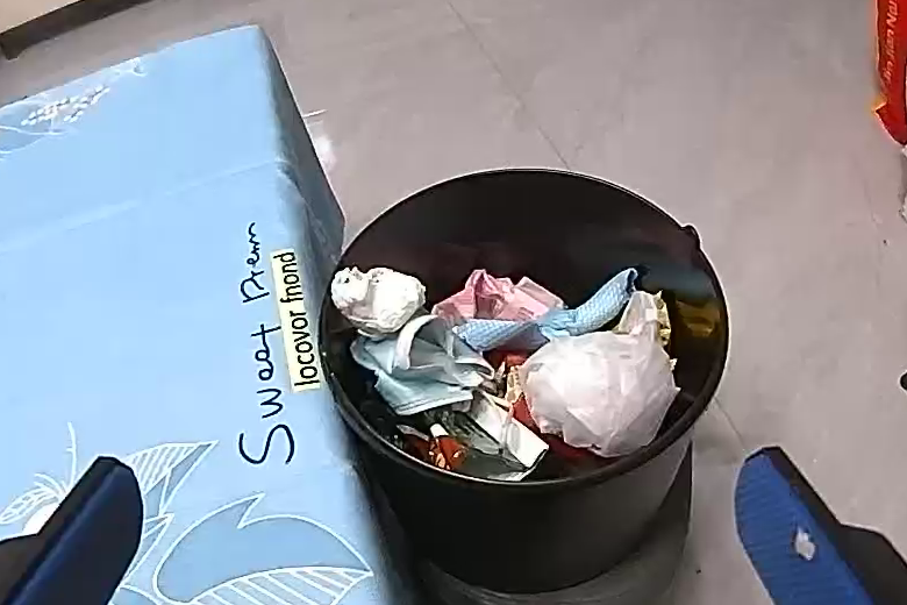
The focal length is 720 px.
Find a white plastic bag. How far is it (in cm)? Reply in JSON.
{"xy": [600, 390], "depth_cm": 33.1}
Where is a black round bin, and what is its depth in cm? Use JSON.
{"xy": [568, 232], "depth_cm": 46.3}
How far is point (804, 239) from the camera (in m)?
0.934
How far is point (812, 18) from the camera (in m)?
1.361
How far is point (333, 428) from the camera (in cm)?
34.7
